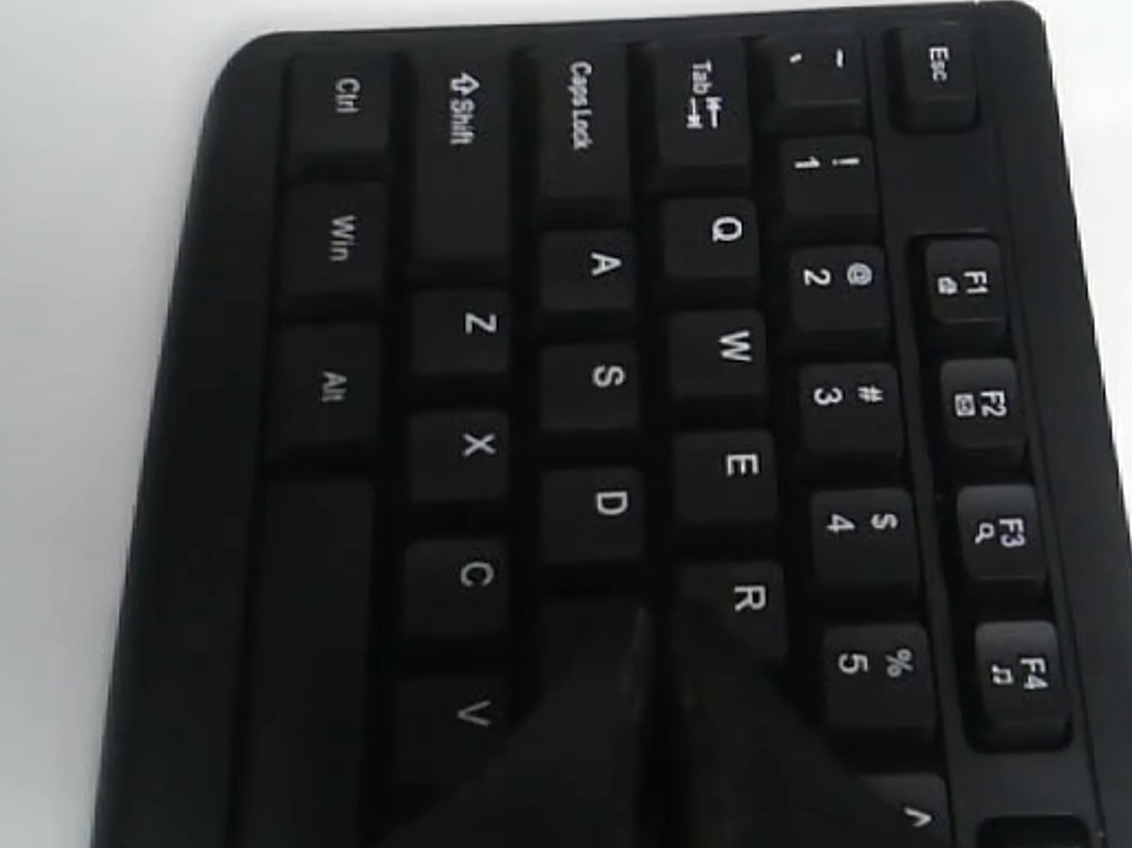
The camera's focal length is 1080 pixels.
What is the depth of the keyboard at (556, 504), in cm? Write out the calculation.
Real span ~ 14.1 cm
Edge pixels: (139, 505), (1118, 503)
Span in pixels = sqrt((1118 - 139)**2 + (505 - 503)**2) = 979 px
Depth = focal length * real span / span in pixels = 1080 * 14.1 / 979 = 15.6 cm
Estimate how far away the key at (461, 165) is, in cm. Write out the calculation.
Real span ~ 1.5 cm
Edge pixels: (413, 165), (508, 165)
Span in pixels = 508 - 413 = 95 px
Depth = focal length * real span / span in pixels = 1080 * 1.5 / 95 = 17.1 cm
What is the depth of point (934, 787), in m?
0.141
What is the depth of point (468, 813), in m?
0.073
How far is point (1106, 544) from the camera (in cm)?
15.3
